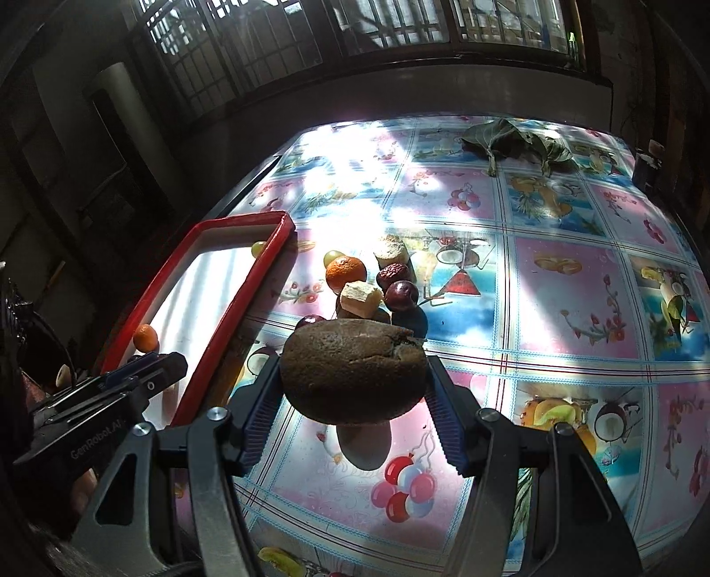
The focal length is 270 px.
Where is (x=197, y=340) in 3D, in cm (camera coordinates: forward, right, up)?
(26.5, -17.1, -5.3)

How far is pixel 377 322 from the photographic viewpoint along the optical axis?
117 mm

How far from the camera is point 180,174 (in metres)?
1.549

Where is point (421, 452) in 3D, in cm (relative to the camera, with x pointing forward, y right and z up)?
(15.0, 4.5, -10.3)

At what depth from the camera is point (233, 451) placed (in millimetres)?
65

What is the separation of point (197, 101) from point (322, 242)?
2.068m

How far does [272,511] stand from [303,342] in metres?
0.143

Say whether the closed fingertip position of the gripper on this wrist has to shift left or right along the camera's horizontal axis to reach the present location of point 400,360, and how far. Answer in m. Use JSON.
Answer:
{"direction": "right", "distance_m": 0.018}

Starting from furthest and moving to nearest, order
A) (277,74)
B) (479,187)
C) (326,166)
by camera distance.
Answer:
(277,74), (326,166), (479,187)

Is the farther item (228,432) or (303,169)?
(303,169)

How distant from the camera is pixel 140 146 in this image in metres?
1.183

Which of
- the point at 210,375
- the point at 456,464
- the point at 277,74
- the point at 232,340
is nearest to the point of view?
the point at 456,464

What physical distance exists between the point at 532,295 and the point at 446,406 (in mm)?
168

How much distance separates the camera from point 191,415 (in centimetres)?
19.5

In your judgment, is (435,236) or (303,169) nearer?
(435,236)

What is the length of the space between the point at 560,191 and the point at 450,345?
276 millimetres

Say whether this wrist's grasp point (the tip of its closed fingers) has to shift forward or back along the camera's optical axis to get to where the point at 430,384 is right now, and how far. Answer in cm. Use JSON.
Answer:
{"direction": "back", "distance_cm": 2.5}

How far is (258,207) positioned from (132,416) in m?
0.403

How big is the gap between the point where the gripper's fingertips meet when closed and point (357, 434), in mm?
73

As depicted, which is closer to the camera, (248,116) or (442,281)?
(442,281)

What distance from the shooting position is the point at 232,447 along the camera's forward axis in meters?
0.066

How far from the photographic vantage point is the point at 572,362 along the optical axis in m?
0.150

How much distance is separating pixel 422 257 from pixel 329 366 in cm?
18.4

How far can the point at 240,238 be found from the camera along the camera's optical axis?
37.1 cm

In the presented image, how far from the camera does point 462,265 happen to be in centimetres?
23.7

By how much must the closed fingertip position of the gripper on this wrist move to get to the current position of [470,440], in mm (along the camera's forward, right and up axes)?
(-62, 34, -8)

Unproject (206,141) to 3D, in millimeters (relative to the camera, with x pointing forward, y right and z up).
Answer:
(1456, -988, 1024)
